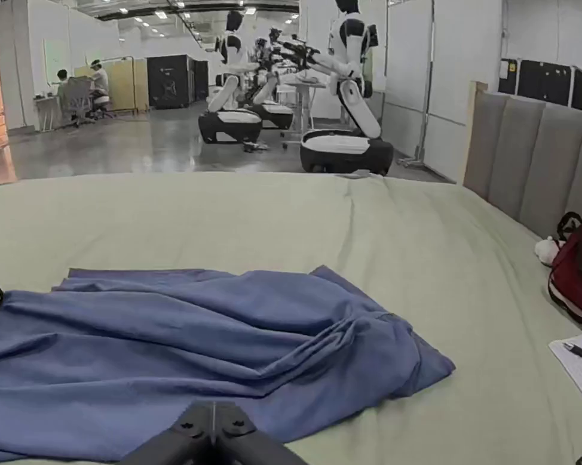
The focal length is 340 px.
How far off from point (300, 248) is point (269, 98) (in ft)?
15.586

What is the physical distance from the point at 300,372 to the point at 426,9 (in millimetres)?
3687

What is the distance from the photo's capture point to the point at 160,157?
3.370 m

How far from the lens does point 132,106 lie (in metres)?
6.608

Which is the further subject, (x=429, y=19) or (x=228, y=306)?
(x=429, y=19)

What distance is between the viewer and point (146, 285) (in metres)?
0.423

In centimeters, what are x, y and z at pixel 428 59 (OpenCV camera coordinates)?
(141.3, -168.1, 295.0)

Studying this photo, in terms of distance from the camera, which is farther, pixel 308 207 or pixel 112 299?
pixel 308 207

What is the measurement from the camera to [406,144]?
357.7 cm

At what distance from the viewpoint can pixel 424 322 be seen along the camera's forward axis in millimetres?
441

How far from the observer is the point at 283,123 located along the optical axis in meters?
4.712

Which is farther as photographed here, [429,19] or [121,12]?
[121,12]

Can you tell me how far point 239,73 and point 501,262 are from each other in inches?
137.40

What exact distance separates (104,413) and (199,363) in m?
0.108

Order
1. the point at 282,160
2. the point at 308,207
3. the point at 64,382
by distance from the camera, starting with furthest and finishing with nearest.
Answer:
the point at 282,160
the point at 308,207
the point at 64,382

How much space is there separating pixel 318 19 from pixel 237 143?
122.28 inches

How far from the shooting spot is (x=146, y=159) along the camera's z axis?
10.879 ft

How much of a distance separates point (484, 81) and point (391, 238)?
2.366 meters

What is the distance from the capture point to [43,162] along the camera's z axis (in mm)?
3306

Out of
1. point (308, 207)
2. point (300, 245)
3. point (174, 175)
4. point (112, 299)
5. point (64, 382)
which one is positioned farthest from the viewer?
point (174, 175)

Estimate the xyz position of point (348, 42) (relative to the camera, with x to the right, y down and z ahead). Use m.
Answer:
(0.454, -1.318, 2.148)

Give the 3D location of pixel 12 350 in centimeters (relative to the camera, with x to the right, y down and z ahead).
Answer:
(-31.1, 13.2, 27.6)

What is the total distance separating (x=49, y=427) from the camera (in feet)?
0.699
